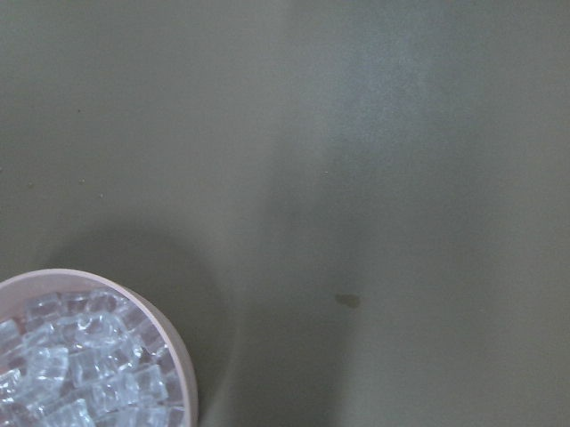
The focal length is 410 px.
> Find the distance between point x=447, y=170 and point x=134, y=180. I need it in inches. Tell me briefly.
Straight line: 11.6 inches.
> Find the distance between point x=289, y=336 and point x=372, y=252. I need it in inches. Tell me briefly.
Straight line: 4.1 inches.
> Find the distance between point x=374, y=20 and point x=322, y=311. I need it in inches. Tell me briefly.
Straight line: 11.2 inches.
> What's the camera depth reading for point x=414, y=69, in inches? Tell me briefly.
About 15.3 inches from the camera.
> What's the depth to point x=374, y=20, in inches? Answer in a sentence.
The camera is 15.9 inches from point x=374, y=20.
